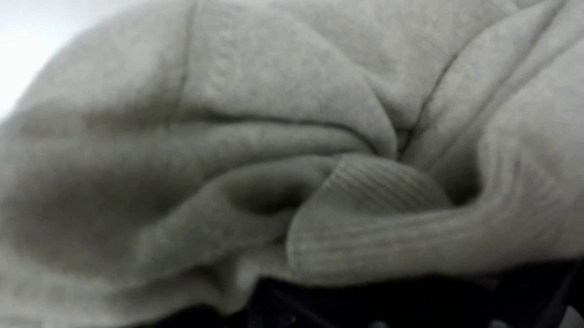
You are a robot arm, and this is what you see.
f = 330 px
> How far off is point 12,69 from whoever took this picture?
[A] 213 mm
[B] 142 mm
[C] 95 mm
[B] 142 mm
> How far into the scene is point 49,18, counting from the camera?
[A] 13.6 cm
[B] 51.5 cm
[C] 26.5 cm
[A] 13.6 cm
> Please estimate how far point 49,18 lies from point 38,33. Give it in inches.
0.3 in.
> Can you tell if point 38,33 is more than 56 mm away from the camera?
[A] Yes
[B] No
[A] Yes
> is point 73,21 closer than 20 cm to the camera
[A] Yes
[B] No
[A] Yes
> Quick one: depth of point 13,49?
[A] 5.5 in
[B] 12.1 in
[A] 5.5 in
